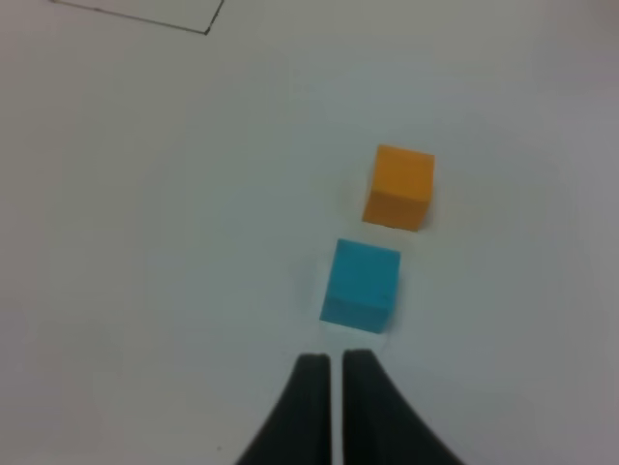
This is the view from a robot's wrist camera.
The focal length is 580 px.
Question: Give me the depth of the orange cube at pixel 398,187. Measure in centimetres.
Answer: 38.4 cm.

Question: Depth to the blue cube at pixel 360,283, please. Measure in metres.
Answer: 0.347 m.

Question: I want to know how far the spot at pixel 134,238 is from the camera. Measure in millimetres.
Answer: 388 mm.

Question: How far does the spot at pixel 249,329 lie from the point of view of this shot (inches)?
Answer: 14.2 in.

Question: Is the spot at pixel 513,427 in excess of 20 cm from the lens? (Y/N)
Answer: Y.

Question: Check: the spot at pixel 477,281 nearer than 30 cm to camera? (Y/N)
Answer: N.

